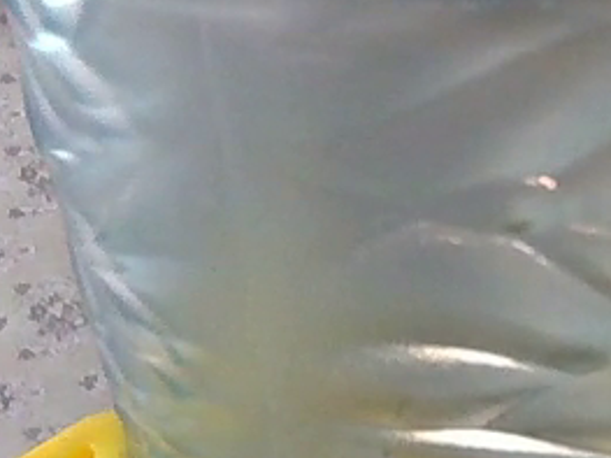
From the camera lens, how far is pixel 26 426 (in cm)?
79.9

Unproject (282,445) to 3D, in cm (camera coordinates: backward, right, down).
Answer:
(-6.7, -0.1, 1.5)

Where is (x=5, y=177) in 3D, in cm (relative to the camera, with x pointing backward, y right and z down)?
(-81.3, -24.6, -4.5)

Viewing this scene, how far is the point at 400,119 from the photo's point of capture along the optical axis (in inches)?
2.12

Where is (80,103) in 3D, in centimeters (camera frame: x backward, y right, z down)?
(-6.3, -1.5, -0.8)

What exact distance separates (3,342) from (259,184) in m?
0.786

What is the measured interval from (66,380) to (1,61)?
275mm

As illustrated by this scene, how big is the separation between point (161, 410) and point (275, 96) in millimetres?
28

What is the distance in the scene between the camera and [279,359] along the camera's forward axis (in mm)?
64

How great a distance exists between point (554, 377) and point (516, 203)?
0.013 m

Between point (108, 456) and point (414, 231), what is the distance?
0.151 feet

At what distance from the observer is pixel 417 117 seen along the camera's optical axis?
5.4cm

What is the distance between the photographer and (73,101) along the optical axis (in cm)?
6.3

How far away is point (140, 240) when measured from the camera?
2.55 inches

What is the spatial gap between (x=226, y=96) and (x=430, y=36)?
1.3cm

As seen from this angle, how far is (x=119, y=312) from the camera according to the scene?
0.070 metres

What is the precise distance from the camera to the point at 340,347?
0.061 metres

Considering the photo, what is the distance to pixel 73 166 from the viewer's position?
66 mm
